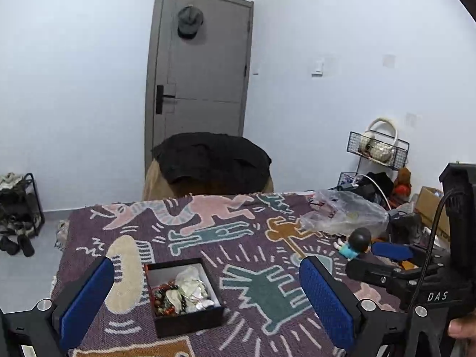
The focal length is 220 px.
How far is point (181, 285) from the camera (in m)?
0.348
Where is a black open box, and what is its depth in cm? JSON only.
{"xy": [185, 297], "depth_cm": 32.7}
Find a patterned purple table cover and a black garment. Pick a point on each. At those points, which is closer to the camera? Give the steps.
Patterned purple table cover: pixel (239, 230), depth ~ 57.4 cm
Black garment: pixel (213, 161), depth ~ 87.2 cm
Compare the depths: 57.4 < 87.2
Closer to the camera: patterned purple table cover
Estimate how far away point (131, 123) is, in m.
1.639
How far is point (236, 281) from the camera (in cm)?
40.9
